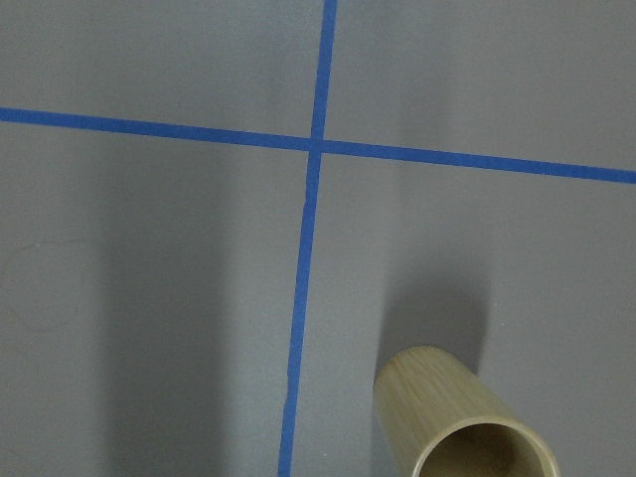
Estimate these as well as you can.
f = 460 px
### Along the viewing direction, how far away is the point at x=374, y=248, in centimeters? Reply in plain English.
The point at x=374, y=248 sits 36.1 centimeters from the camera.

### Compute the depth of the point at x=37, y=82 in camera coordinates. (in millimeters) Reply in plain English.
In camera coordinates, the point at x=37, y=82 has a depth of 341 millimeters.

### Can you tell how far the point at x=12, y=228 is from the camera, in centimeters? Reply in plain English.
Looking through the camera, the point at x=12, y=228 is about 34.6 centimeters away.

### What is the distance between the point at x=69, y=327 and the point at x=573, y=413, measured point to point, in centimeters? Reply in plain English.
The point at x=69, y=327 and the point at x=573, y=413 are 40.9 centimeters apart.

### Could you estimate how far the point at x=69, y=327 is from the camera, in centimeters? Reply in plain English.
In this image, the depth of the point at x=69, y=327 is roughly 35.3 centimeters.

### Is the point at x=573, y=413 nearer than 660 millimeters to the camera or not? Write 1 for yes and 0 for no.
1

